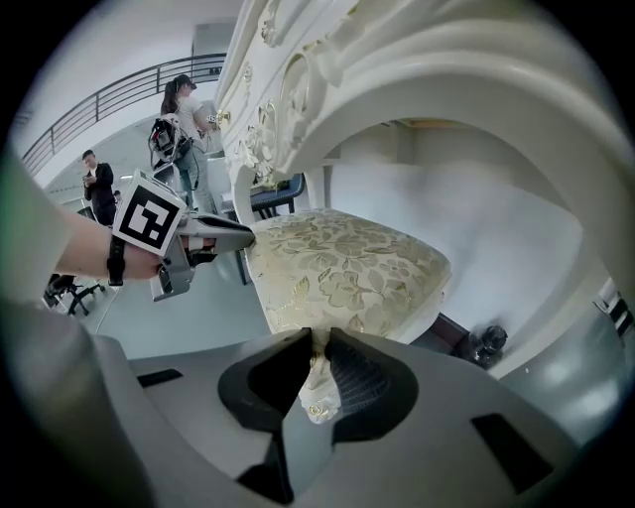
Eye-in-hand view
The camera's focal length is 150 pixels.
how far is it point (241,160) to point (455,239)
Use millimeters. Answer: Somewhere around 534 mm.
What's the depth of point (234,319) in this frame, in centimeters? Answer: The depth is 58.9 cm.
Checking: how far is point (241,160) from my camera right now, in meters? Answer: 0.228 m or so.
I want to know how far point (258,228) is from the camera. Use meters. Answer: 0.250 m or so.
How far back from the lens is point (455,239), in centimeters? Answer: The depth is 32.2 cm.
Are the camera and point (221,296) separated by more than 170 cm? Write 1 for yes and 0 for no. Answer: 0
